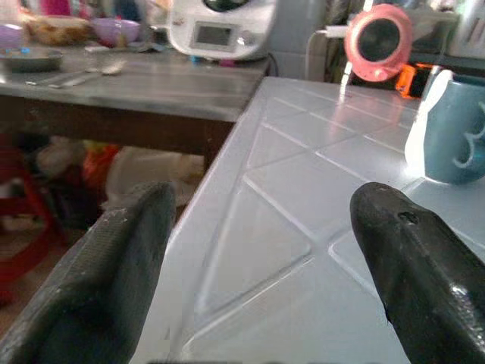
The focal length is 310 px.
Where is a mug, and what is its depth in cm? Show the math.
Position in the image: (445, 144)
Edge pixels: (444, 70), (444, 182)
Span in the image = 182 - 70 = 112 px
Actual span ≈ 9.8 cm
Distance = focal length · actual span / span in the image = 310 · 9.8 / 112 = 27.1 cm
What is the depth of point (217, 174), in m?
0.272
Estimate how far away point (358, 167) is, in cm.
30.6
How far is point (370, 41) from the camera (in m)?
0.632
